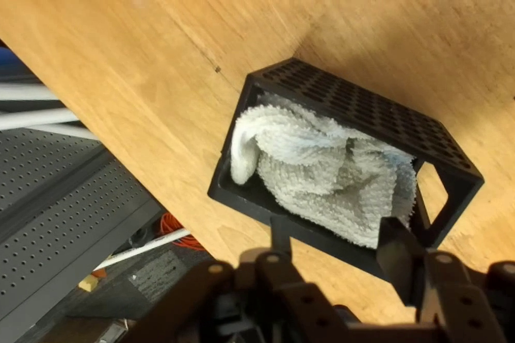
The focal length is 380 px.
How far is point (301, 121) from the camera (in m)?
0.201
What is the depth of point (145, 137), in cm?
38.3
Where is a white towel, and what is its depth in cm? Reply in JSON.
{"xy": [339, 177], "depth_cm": 22.4}
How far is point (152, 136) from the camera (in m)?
0.381
